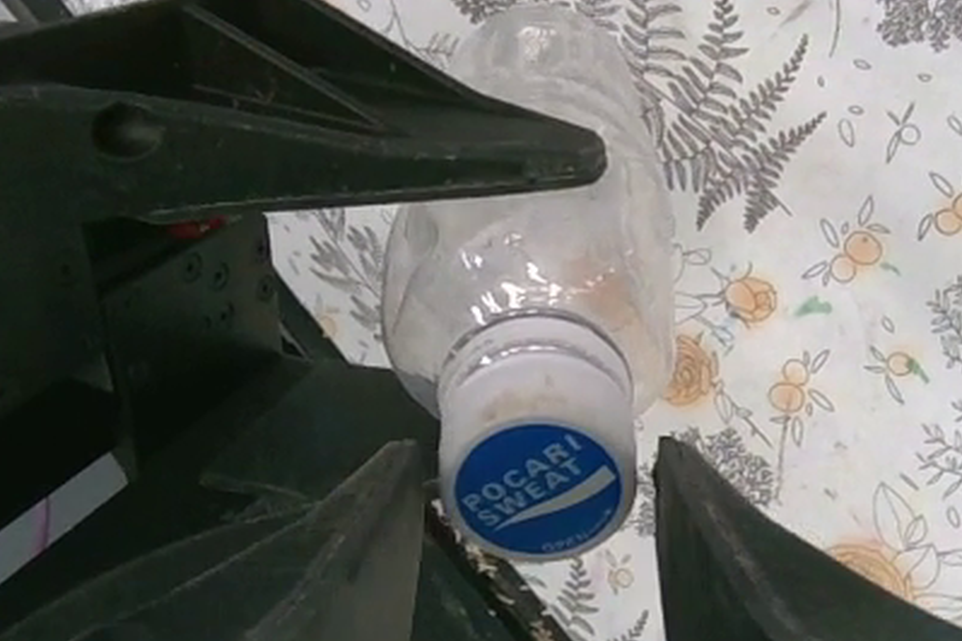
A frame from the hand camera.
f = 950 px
[request] In this shot from the gripper camera, is the bottle misaligned by more than 30mm from the direction the gripper points? (yes/no)
[reply] no
[request] In this photo, would you say the cap located at 538,451 is down or up from the bottle?
[reply] down
